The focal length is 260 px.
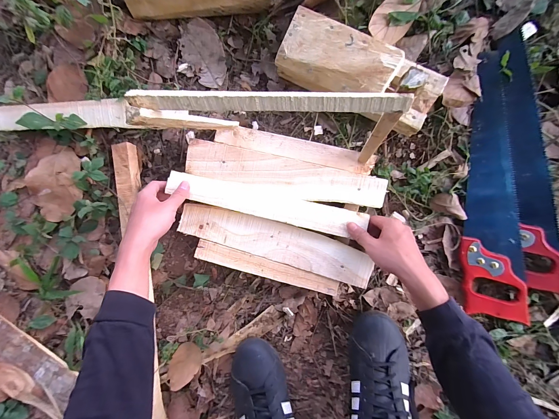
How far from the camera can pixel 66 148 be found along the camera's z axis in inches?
19.24

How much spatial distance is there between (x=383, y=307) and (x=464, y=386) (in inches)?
7.08

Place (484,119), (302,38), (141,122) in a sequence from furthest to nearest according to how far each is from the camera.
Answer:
(484,119)
(302,38)
(141,122)

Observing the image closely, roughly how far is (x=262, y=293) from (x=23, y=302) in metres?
0.463

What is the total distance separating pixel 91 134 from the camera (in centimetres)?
48.4

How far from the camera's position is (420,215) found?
46.8 cm

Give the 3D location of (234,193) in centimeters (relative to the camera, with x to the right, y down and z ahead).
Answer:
(-7.8, -2.8, 44.2)

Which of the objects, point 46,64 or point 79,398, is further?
point 46,64

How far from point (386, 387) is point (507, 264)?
287 millimetres

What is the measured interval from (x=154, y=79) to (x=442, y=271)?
0.655 meters

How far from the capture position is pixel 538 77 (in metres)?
0.425

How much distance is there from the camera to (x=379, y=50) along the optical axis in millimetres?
386

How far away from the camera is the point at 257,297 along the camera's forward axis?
0.477 metres

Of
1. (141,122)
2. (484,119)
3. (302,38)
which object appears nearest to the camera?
(141,122)

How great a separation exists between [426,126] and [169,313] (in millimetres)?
600

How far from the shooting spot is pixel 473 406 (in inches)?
11.15

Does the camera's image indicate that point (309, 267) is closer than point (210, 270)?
Yes

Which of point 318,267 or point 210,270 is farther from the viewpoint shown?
point 210,270

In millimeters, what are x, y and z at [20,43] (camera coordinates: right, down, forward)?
(-490, -313, 483)

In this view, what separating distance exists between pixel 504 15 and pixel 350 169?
1.208 feet

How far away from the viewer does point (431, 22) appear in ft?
1.412

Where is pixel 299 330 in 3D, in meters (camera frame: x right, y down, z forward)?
(0.037, 0.227, 0.478)

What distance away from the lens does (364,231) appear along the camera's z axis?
41.3 cm
